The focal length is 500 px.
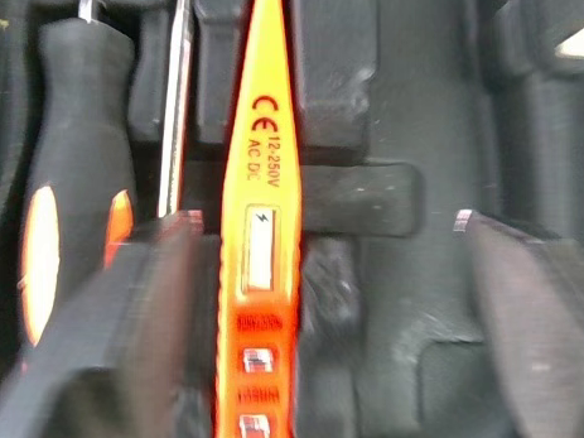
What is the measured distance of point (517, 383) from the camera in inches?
4.39

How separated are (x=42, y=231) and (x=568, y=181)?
114 mm

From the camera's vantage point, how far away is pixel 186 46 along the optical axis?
4.53 inches

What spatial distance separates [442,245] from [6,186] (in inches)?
4.10

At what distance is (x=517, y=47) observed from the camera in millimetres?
116

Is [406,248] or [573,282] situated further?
[406,248]

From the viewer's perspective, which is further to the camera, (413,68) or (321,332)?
(413,68)

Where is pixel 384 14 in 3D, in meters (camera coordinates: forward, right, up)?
(0.133, 0.025, 0.056)

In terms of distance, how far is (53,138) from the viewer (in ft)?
0.352

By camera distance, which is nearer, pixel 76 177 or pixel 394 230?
pixel 76 177

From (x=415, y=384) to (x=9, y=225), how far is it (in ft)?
0.336

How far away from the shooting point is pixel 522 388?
0.349 ft

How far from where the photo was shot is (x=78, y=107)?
0.109 m

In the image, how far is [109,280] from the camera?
0.340 ft

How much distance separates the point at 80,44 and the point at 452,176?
9.6 cm

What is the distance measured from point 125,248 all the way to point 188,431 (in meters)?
0.042

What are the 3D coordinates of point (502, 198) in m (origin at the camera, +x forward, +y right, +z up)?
(0.126, 0.053, 0.005)

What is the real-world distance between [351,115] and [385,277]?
4.2 cm

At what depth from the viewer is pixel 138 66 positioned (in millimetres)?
116

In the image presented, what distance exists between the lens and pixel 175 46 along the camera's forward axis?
11.5 cm

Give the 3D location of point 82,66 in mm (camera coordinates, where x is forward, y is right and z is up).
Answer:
(109, -47, 34)
